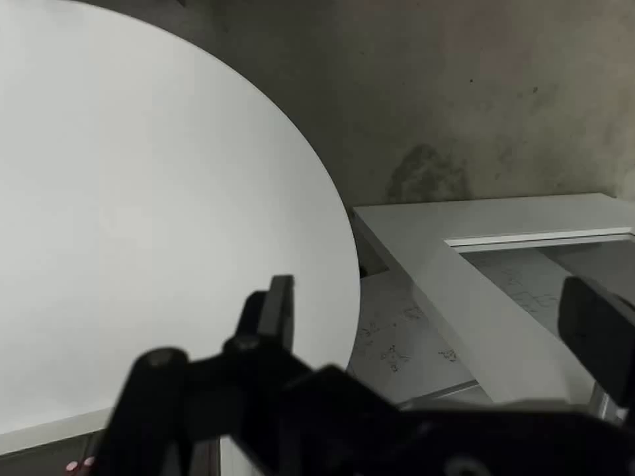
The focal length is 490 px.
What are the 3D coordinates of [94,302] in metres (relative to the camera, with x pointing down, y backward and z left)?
(0.093, -0.714, 0.321)

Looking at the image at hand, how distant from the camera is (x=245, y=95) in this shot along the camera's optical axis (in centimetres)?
64.7

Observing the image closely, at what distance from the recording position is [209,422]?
0.111 m

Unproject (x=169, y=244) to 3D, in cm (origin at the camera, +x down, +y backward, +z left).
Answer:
(0.9, -70.2, 21.1)

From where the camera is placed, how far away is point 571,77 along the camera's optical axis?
1.472 m

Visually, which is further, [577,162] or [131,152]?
[577,162]

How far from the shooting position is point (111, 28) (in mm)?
592

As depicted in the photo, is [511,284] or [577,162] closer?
[511,284]

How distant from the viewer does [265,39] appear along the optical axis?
1266mm

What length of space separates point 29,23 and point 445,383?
1.024m

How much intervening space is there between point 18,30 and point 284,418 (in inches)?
25.59

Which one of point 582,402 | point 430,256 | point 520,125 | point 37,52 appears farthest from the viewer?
point 520,125

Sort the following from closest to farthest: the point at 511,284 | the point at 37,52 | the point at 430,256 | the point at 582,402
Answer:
1. the point at 37,52
2. the point at 582,402
3. the point at 430,256
4. the point at 511,284

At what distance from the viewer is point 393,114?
55.22 inches

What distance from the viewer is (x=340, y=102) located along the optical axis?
1.359 m

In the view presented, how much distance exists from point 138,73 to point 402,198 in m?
1.019

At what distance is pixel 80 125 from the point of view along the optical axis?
623 millimetres

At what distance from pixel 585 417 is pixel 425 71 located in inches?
55.17

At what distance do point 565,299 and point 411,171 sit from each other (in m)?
1.361

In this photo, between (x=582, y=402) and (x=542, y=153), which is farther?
(x=542, y=153)

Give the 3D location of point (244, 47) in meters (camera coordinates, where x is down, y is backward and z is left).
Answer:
(-0.492, -1.264, 0.188)

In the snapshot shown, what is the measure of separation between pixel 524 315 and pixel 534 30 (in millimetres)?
939

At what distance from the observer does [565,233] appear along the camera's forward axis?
1.264 metres
